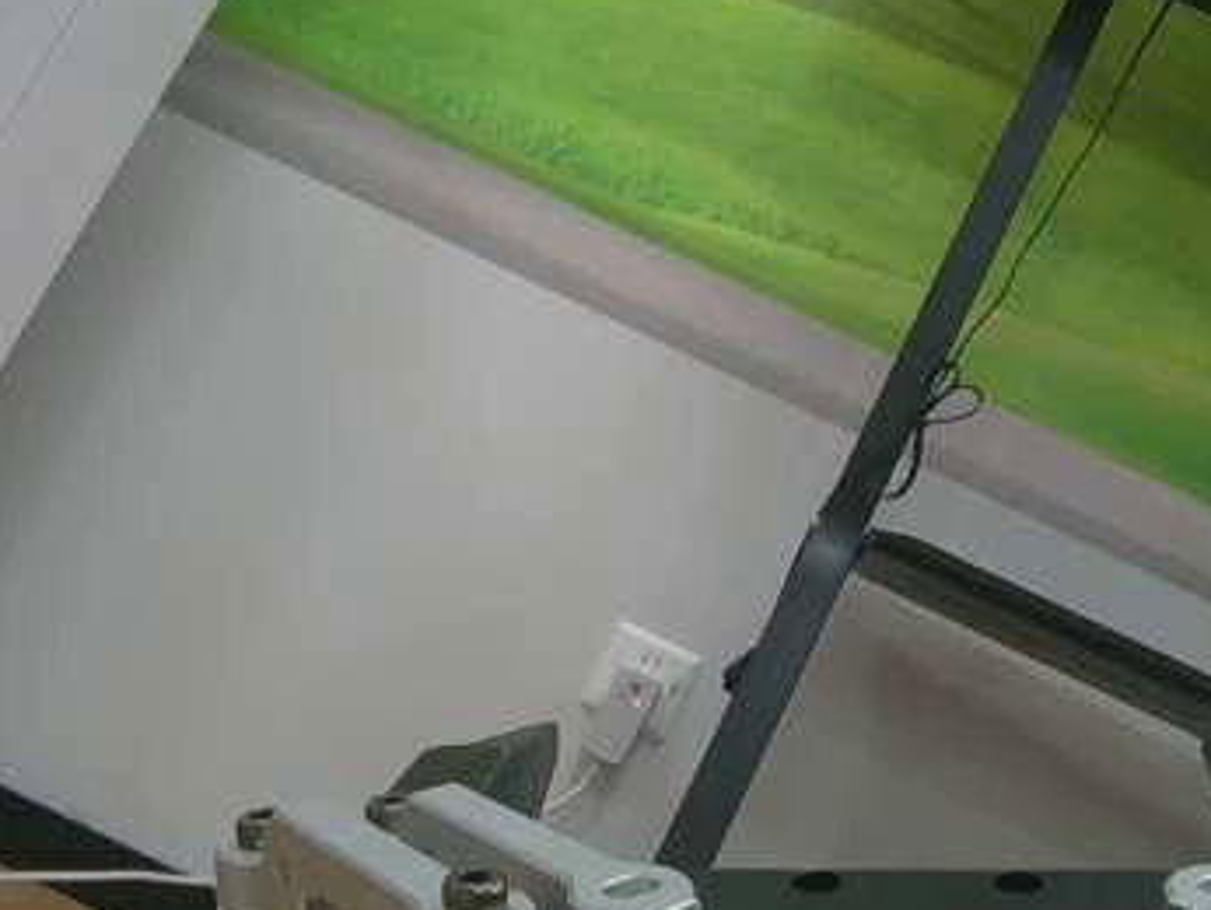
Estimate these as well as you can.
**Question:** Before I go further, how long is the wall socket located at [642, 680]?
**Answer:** 12 cm

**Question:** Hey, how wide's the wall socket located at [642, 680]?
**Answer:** 8 cm

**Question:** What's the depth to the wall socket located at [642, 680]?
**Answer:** 125 cm

